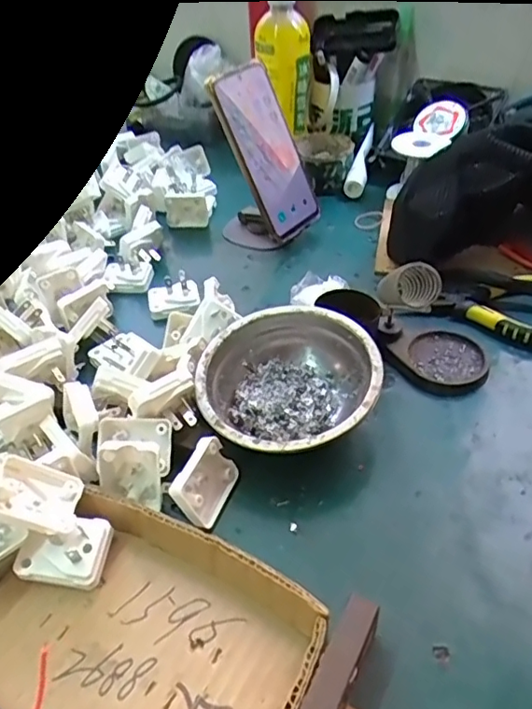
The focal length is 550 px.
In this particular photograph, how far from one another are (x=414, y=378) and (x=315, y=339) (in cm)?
8.5

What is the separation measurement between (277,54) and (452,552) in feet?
1.80

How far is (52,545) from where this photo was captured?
1.029ft

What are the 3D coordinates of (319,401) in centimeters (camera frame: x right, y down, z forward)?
(3.9, 3.5, 40.7)

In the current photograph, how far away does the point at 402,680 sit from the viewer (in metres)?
0.28

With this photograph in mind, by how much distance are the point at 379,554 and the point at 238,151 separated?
381mm

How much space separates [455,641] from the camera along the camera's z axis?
0.30m

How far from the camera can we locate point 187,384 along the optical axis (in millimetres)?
388

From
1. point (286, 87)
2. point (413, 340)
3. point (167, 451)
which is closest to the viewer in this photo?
point (167, 451)

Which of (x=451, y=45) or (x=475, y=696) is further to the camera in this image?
(x=451, y=45)

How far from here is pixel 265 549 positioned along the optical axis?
338 millimetres

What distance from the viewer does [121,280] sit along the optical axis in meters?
0.54

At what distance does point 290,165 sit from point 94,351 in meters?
0.27

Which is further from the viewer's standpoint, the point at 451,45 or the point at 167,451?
the point at 451,45

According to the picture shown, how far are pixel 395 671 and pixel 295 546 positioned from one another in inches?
3.36

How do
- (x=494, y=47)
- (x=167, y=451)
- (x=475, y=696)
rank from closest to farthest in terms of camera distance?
1. (x=475, y=696)
2. (x=167, y=451)
3. (x=494, y=47)

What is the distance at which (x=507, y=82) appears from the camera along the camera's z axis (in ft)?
2.10

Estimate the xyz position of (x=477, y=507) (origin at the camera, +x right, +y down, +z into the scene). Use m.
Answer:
(0.135, 0.098, 0.354)

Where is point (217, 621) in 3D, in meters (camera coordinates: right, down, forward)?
(-0.026, 0.144, 0.298)

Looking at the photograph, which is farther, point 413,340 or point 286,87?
point 286,87

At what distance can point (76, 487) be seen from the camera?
1.090 ft

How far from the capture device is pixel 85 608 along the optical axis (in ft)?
1.00

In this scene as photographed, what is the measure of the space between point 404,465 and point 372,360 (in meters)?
0.07
